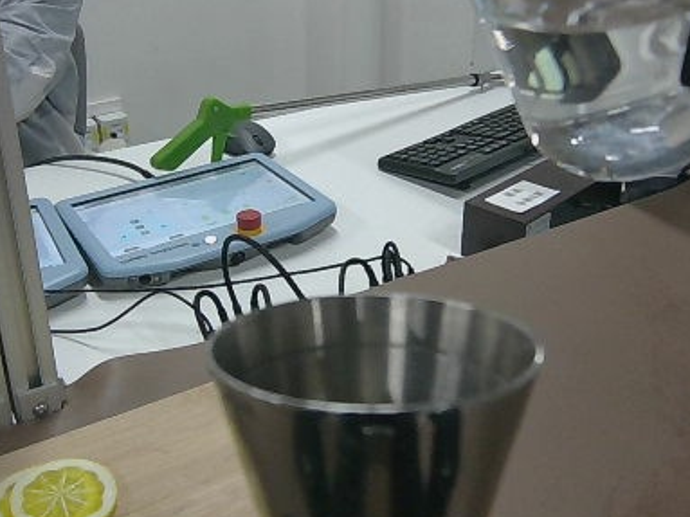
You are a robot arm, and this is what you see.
Tell me the distance between the camera and point column 517, row 303. Answer in metres. Number only.
0.696
How far does point column 85, row 503 sit from point column 69, row 206 in metres? Number only.
0.624
If you stretched a string from point column 517, row 303 straight to point column 265, row 195, how long would it be in metres? Number only.
0.451
does point column 202, row 181 sit further than 0.4 meters away from the lens
(yes/no)
Yes.
Figure out whether point column 85, row 503 or point column 69, row 206 is nearer the camera.
point column 85, row 503
Report the depth value at point column 125, row 26. Answer in metres. Number only.
2.504
